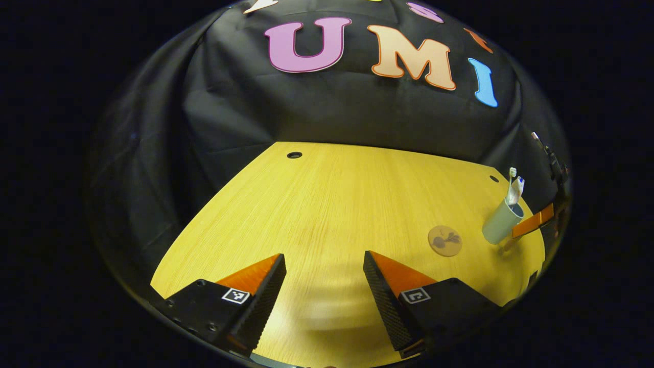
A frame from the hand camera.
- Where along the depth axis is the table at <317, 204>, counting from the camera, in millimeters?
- about 344 millimeters
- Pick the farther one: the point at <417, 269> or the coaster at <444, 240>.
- the coaster at <444, 240>
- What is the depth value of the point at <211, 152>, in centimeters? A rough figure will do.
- about 60 centimeters
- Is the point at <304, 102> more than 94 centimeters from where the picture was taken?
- no
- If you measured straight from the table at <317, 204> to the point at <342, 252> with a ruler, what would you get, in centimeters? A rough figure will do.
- about 13 centimeters
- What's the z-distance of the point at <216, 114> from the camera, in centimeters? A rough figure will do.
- about 50 centimeters
